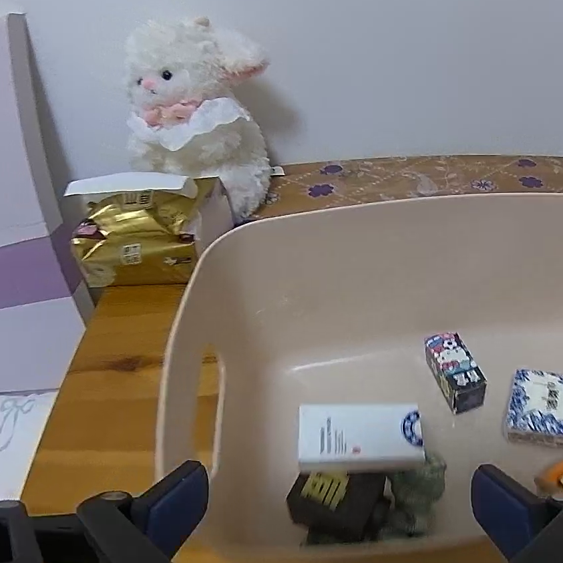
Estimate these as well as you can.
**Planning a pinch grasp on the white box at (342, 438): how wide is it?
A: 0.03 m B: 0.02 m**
A

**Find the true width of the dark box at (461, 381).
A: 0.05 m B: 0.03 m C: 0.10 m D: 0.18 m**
B

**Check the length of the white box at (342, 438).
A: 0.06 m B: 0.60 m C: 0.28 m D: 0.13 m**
A

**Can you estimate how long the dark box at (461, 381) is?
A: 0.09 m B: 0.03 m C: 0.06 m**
C

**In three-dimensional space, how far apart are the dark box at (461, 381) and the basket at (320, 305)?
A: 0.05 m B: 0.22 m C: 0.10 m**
C

